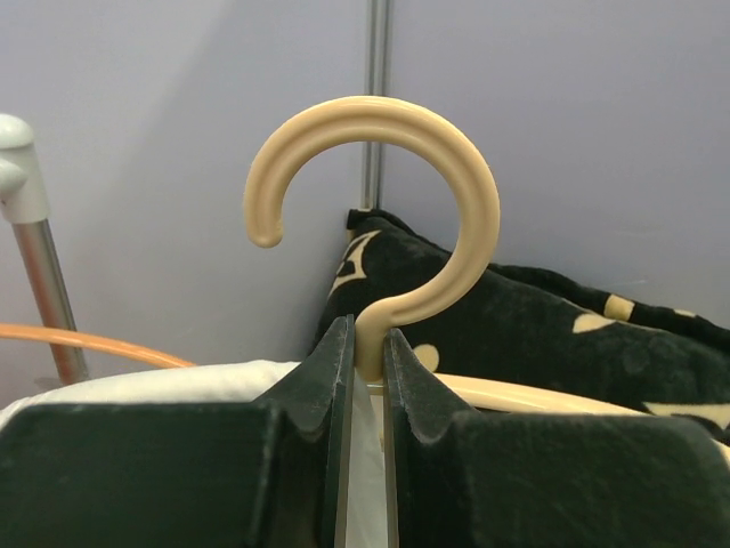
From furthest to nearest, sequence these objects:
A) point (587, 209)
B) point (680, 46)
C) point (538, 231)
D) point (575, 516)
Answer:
point (538, 231), point (587, 209), point (680, 46), point (575, 516)

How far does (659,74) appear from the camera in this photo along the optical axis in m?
0.53

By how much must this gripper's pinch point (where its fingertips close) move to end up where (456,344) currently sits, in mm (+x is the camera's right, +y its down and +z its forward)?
(110, 67, 427)

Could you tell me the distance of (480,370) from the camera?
0.55 metres

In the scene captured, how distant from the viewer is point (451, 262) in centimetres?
11.9

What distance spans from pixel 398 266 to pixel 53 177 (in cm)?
44.2

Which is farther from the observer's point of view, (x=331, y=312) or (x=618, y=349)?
(x=331, y=312)

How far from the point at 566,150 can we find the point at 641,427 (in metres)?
0.67

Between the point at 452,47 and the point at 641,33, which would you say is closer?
the point at 641,33

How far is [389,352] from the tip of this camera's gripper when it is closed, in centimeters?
3.5

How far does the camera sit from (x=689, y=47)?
0.51 meters

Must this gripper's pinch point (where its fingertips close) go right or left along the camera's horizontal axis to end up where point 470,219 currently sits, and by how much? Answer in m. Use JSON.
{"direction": "right", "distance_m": 0.025}

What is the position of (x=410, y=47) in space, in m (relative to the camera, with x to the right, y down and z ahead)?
(0.060, -0.364, 0.700)

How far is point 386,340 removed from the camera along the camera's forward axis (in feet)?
0.42

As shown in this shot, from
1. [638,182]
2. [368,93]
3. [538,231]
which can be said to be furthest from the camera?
[368,93]

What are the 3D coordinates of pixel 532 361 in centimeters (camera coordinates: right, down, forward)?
(19.1, 9.9, 52.9)

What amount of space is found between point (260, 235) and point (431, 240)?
0.72m

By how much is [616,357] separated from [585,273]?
7.50 inches

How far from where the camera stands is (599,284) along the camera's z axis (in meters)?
0.66

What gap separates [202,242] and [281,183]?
0.53 metres

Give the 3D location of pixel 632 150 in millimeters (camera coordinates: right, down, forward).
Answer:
(340, -167, 576)

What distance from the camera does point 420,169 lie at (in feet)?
2.55

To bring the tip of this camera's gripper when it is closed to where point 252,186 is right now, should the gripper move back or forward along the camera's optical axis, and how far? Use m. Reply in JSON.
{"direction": "back", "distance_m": 0.041}

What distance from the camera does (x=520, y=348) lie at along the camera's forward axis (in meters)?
0.54

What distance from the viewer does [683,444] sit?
0.107ft

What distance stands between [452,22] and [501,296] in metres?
0.41

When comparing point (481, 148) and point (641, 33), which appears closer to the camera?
point (641, 33)
